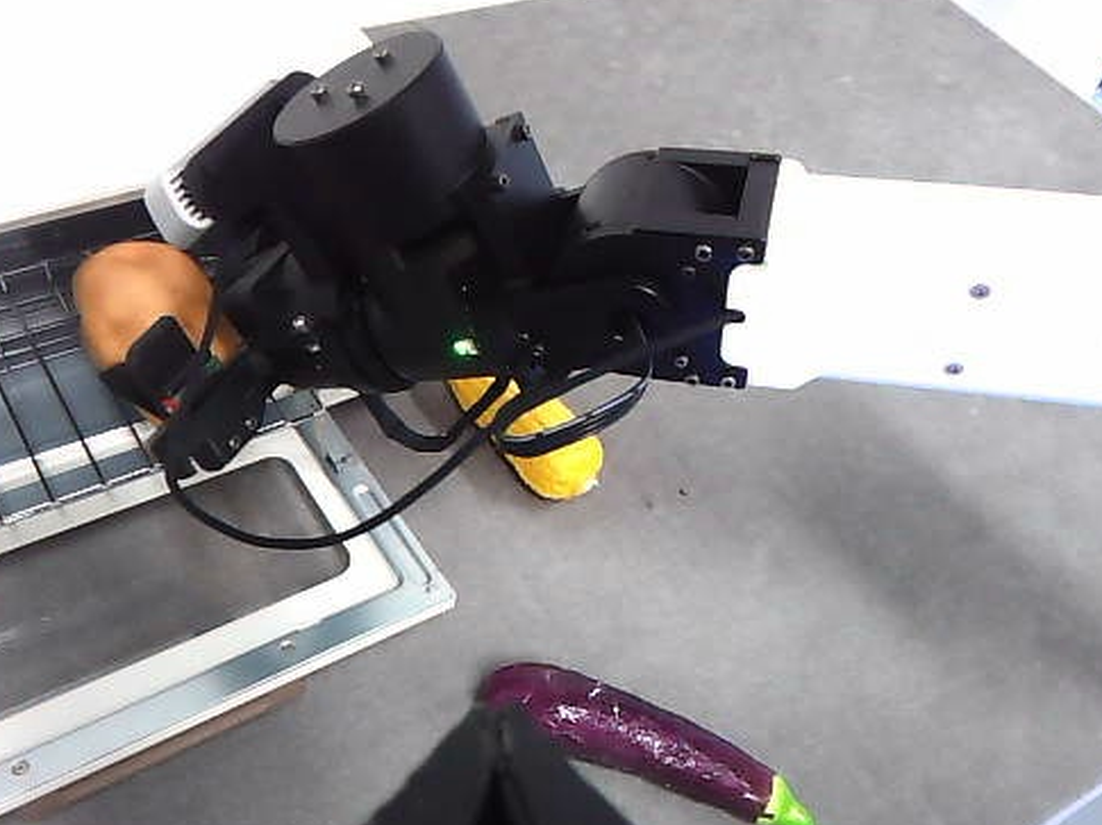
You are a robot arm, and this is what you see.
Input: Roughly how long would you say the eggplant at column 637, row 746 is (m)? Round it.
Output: Probably 0.17m.
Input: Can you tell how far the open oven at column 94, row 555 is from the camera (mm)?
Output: About 547mm from the camera.
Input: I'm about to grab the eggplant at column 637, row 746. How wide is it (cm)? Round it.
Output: Maybe 3cm.
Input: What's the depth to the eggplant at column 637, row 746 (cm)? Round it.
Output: The depth is 49cm.
